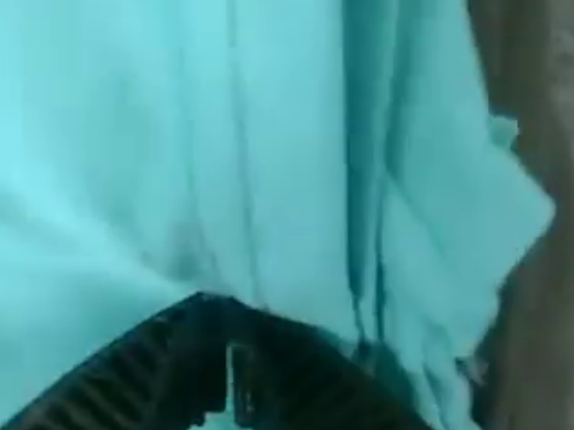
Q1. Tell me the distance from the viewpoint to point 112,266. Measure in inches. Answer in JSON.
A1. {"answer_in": 5.8}

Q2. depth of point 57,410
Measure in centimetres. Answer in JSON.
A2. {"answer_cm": 10.3}

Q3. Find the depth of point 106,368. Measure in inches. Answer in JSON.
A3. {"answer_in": 4.4}

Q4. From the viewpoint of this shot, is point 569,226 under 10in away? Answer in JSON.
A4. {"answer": true}

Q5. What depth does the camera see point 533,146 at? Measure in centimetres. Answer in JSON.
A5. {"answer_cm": 15.0}

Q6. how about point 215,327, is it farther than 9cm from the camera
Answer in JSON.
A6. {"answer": true}

